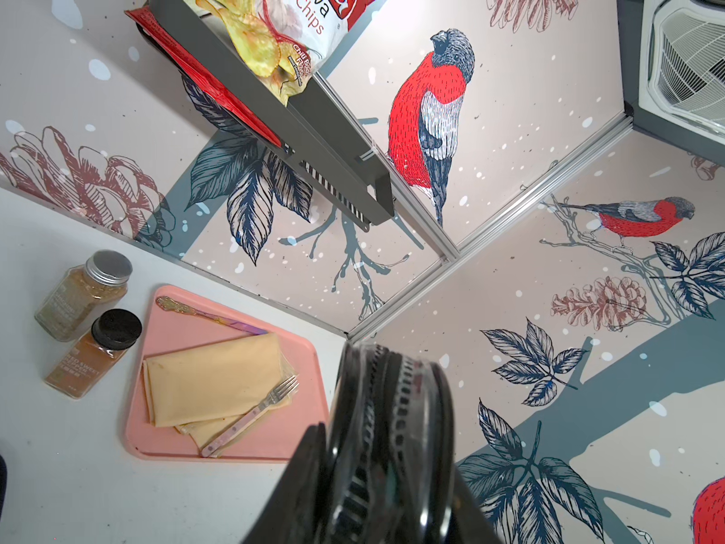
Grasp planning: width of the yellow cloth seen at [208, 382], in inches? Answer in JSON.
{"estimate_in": 4.5}
